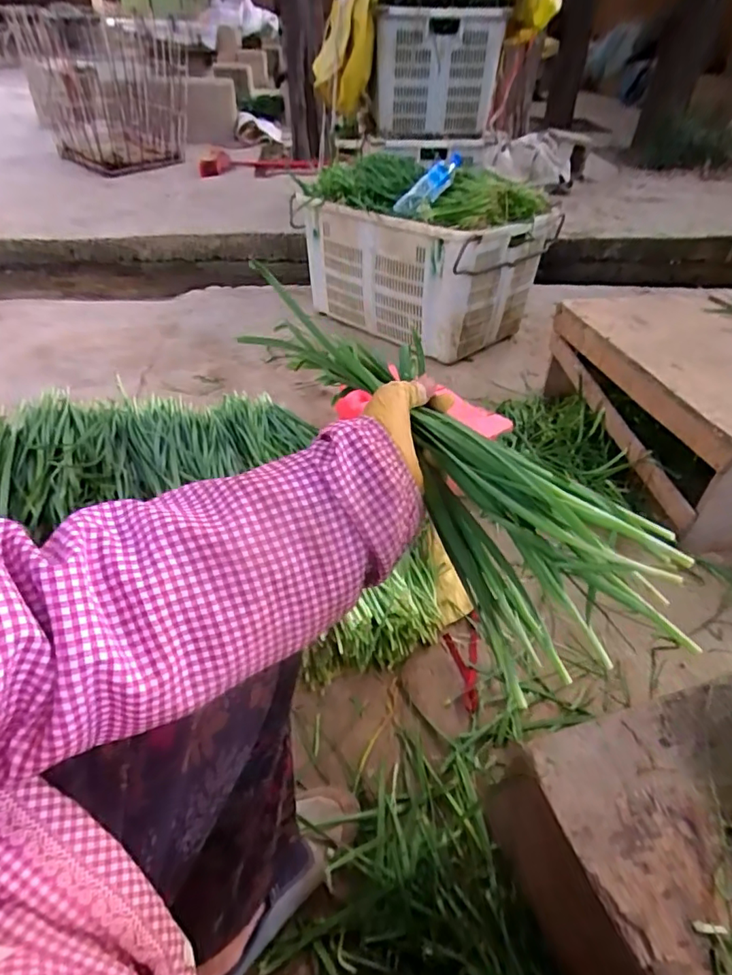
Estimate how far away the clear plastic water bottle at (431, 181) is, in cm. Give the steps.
Edges: (397, 215), (459, 154)
Real span ≈ 23.8 cm
Span in pixels = √((459 − 397)² + (215 − 154)²) = 87 px
Focal length ≈ 530 px
Distance = focal length × real span ÷ span in pixels = 530 × 23.8 ÷ 87 = 145.0 cm
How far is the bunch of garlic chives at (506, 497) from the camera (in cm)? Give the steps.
Edges: (258, 263), (570, 682)
Real span ≈ 40.9 cm
Span in pixels = √((570 − 258)² + (682 − 263)²) = 522 px
Distance = focal length × real span ÷ span in pixels = 530 × 40.9 ÷ 522 = 41.5 cm
